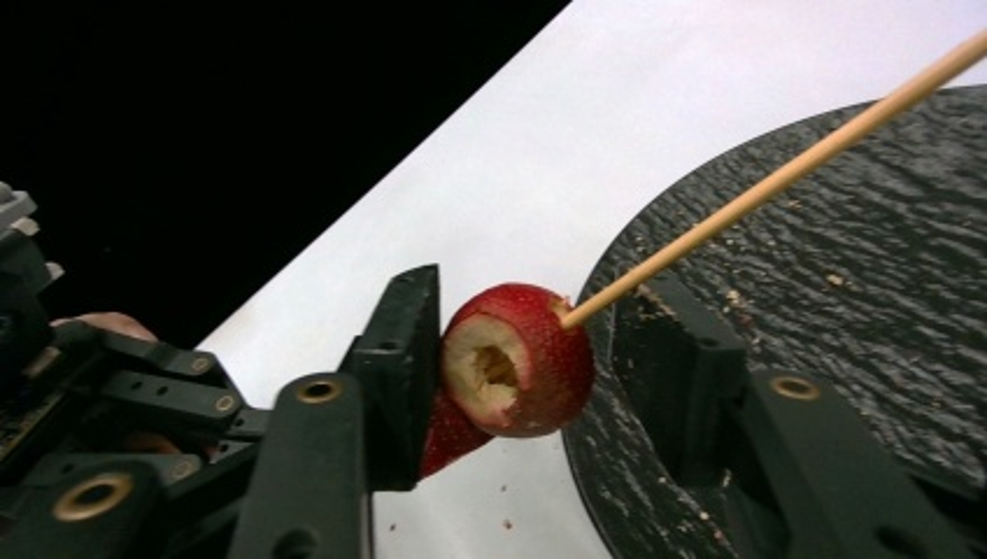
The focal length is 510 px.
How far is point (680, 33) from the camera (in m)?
0.363
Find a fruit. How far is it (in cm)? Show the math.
Location: (520, 371)
Edges: (477, 295), (555, 430)
Size in pixels = √((555 - 477)² + (430 - 295)²) = 156 px
Actual size ≈ 2.8 cm
Depth = focal length × actual size / size in pixels = 510 × 2.8 / 156 = 9.2 cm
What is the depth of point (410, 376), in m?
0.076
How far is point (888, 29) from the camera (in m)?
0.254
